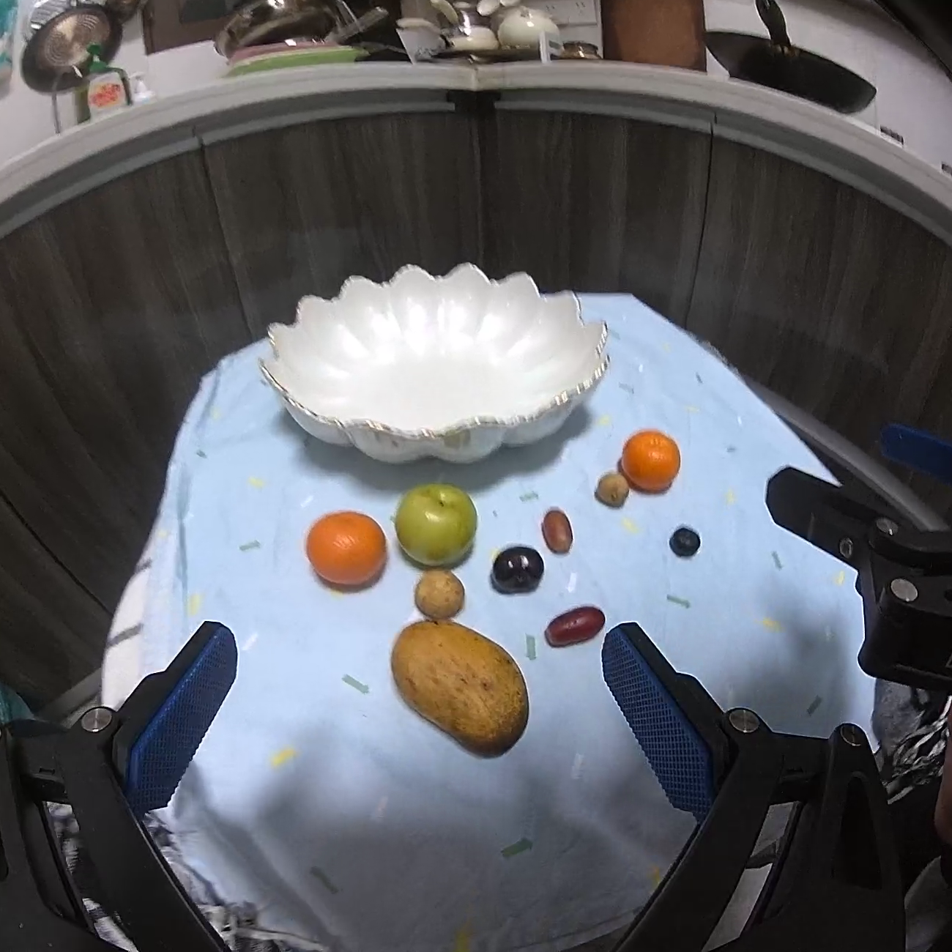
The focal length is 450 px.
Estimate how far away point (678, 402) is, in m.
0.361
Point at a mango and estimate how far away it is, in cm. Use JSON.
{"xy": [460, 689], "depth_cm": 18.3}
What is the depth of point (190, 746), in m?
0.078
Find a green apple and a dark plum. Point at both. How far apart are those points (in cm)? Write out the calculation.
Green apple: at (436, 524), depth ~ 24.4 cm
Dark plum: at (517, 570), depth ~ 23.9 cm
Offset across the image ~ 5.0 cm
Depth offset = 24.4 - 23.9 = 0.5 cm
Total distance = sqrt(offset across the image**2 + depth offset**2) = sqrt(5.0**2 + 0.5**2) = 5.0 cm
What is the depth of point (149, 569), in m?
0.277
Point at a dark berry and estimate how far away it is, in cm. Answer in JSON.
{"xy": [684, 543], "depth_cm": 25.1}
